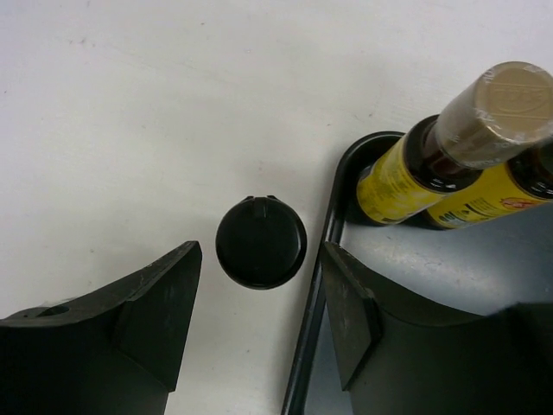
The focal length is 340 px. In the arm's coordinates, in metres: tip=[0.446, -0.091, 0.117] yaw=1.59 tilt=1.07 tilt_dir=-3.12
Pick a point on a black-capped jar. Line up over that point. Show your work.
Black-capped jar: pixel (260, 242)
Spot straight below the gripper: (259, 249)
Gap right in the picture ~ 0.000 m
Gap up in the picture ~ 0.003 m
Picture right, in the arm's axes = (cos(yaw), sin(yaw)) = (cos(1.59), sin(1.59)) = (-0.019, 1.000)
Picture up, in the arm's axes = (-sin(yaw), cos(yaw)) = (-1.000, -0.019)
Move = gap right * picture right + gap up * picture up = 0.000 * (-0.019, 1.000) + 0.003 * (-1.000, -0.019) = (-0.003, 0.000) m
Goal = tip + move = (0.446, -0.091) + (-0.003, 0.000) = (0.443, -0.091) m
Length of the move = sqrt((-0.003)**2 + 0.000**2) = 0.003 m
Already lined up (within 0.02 m)? 0.003 < 0.02, so yes
